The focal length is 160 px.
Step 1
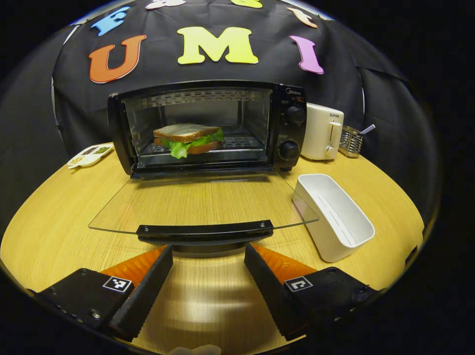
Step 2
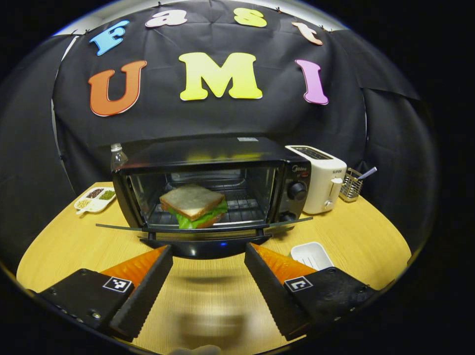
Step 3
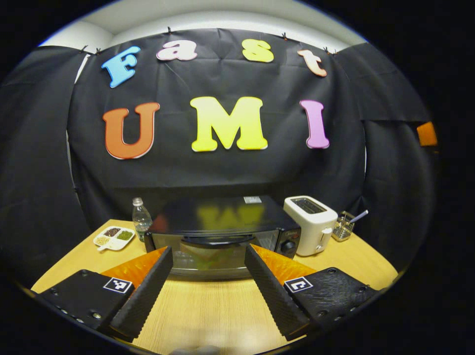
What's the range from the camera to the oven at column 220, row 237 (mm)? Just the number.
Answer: 260
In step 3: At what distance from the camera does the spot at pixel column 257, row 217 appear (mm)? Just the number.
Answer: 328
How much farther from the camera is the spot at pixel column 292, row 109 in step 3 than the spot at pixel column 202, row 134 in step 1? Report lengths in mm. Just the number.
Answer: 441
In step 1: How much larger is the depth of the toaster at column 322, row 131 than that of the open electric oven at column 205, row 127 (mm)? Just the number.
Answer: 44
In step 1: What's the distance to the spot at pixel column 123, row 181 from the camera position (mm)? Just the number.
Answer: 270
